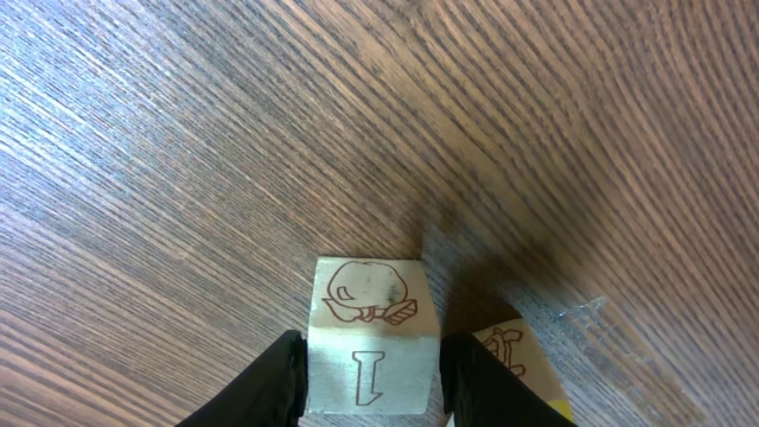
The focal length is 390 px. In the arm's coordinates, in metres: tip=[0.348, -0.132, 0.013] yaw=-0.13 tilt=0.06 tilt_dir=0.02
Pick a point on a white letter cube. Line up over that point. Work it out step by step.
White letter cube: at (369, 319)
Where the gripper would land: (377, 350)
Gap right in the image ≈ -0.002 m
Gap up in the image ≈ 0.009 m
Image right, in the arm's axes = (cos(yaw), sin(yaw)) = (cos(-0.13), sin(-0.13)) = (0.992, -0.130)
Image up, in the arm's axes = (-sin(yaw), cos(yaw)) = (0.130, 0.992)
Move = gap right · image right + gap up · image up = -0.002 · (0.992, -0.130) + 0.009 · (0.130, 0.992) = (-0.001, 0.009) m
New position = tip + move = (0.348, -0.132) + (-0.001, 0.009) = (0.347, -0.123) m
Distance to move = √((-0.001)² + 0.009²) = 0.009 m
Lined up before the move (within 0.02 m)? 0.009 < 0.02, so yes
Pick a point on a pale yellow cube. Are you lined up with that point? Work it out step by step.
Pale yellow cube: at (521, 355)
Where the gripper would land: (377, 350)
Gap right in the image ≈ 0.043 m
Gap up in the image ≈ -0.015 m
Image right, in the arm's axes = (cos(yaw), sin(yaw)) = (cos(-0.13), sin(-0.13)) = (0.992, -0.130)
Image up, in the arm's axes = (-sin(yaw), cos(yaw)) = (0.130, 0.992)
Move = gap right · image right + gap up · image up = 0.043 · (0.992, -0.130) + (-0.015) · (0.130, 0.992) = (0.041, -0.020) m
New position = tip + move = (0.348, -0.132) + (0.041, -0.020) = (0.389, -0.152) m
Distance to move = √(0.041² + (-0.020)²) = 0.046 m
Lined up (within 0.02 m)? 0.046 ≥ 0.02, so no
